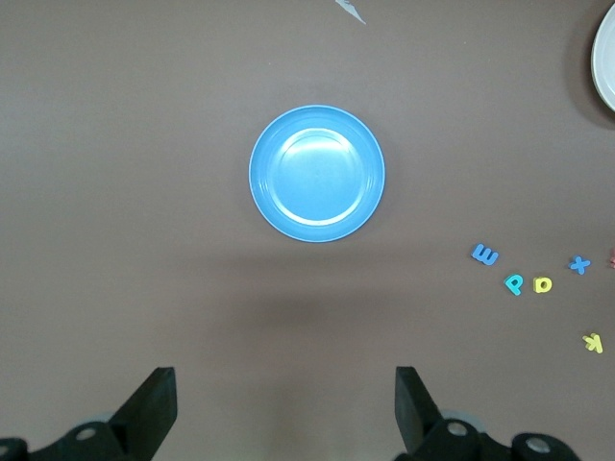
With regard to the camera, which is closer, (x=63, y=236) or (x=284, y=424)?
(x=63, y=236)

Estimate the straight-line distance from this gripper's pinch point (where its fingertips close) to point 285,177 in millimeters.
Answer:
418

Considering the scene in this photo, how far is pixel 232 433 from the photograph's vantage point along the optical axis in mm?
635

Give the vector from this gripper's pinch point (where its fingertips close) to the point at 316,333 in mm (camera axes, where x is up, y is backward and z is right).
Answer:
(-98, -437, 20)

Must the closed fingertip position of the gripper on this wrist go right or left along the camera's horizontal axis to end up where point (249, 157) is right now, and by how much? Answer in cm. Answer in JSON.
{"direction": "left", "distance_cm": 8.1}

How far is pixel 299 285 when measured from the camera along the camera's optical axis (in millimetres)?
590

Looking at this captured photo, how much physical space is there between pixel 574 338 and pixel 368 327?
0.332 m

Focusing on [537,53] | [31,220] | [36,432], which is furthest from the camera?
[36,432]

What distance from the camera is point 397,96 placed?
541mm

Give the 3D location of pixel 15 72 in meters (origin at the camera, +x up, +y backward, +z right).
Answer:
(0.240, -0.546, -0.435)

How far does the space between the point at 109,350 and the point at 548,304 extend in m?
0.718

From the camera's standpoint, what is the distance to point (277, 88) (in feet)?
1.780

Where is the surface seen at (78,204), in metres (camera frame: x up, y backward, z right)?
(0.048, -0.577, -0.362)

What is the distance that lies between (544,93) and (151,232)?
62.4 centimetres

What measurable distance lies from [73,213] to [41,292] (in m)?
0.145

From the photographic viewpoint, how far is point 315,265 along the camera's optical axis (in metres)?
0.584

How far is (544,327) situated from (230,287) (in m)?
0.507

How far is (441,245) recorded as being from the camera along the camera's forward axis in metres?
0.575

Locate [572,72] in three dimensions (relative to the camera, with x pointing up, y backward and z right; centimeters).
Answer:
(23.3, -53.0, 37.6)

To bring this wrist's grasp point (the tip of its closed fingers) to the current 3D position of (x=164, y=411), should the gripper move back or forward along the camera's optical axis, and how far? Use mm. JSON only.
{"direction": "back", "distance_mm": 25}

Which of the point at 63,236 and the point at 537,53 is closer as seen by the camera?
the point at 537,53

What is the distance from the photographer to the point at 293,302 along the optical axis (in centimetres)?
59.4

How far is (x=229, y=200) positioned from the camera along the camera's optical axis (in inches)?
22.47

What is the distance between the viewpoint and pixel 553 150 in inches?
21.58

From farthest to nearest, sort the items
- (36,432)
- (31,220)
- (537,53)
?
(36,432) → (31,220) → (537,53)

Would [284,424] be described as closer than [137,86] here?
No

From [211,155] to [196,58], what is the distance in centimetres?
14.0
